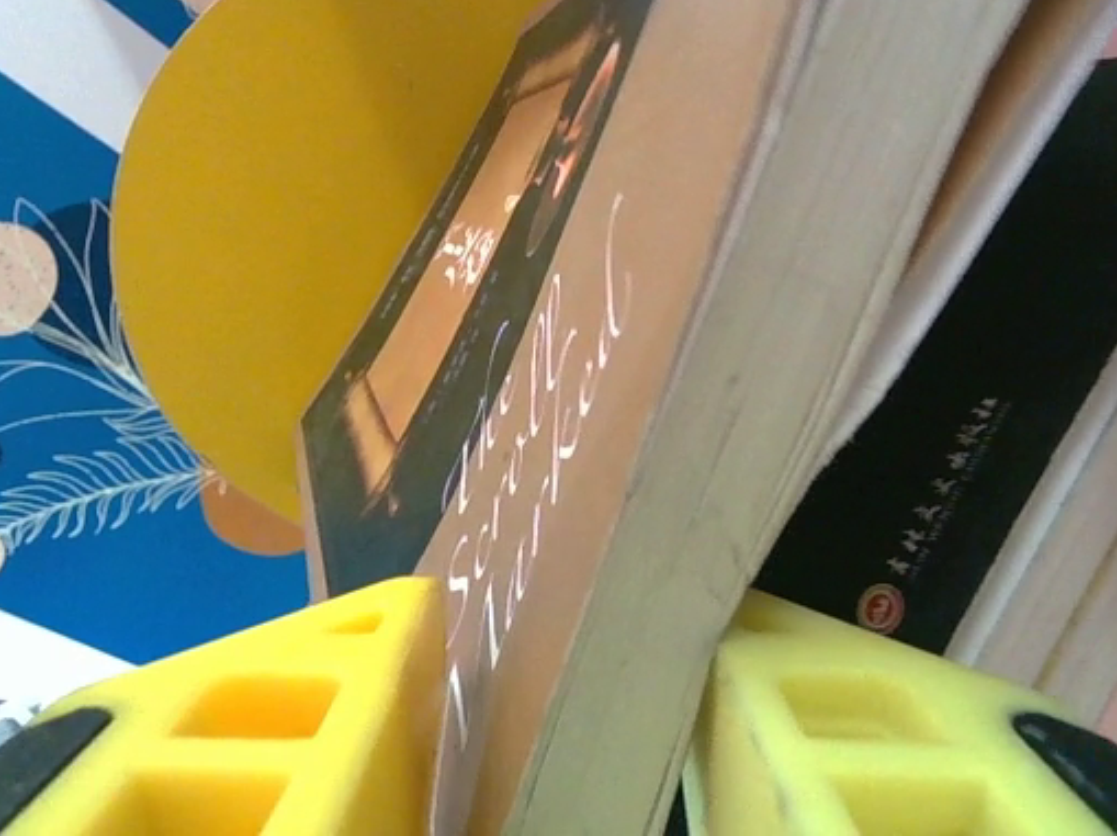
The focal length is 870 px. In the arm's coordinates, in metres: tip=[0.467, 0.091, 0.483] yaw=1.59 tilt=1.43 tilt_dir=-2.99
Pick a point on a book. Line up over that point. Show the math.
Book: pixel (587, 402)
Where the gripper would land: (558, 617)
Offset right in the image ≈ 0.015 m
Offset up in the image ≈ 0.014 m
Image right, in the arm's axes = (cos(yaw), sin(yaw)) = (cos(1.59), sin(1.59)) = (-0.019, 1.000)
Image up, in the arm's axes = (-sin(yaw), cos(yaw)) = (-1.000, -0.019)
Move = offset right × image right + offset up × image up = 0.015 × (-0.019, 1.000) + 0.014 × (-1.000, -0.019) = (-0.014, 0.015) m
Target = tip + move = (0.467, 0.091) + (-0.014, 0.015) = (0.453, 0.106) m
Length of the move = √((-0.014)² + 0.015²) = 0.021 m
Lined up before the move (within 0.02 m)? 0.021 ≥ 0.02, so no
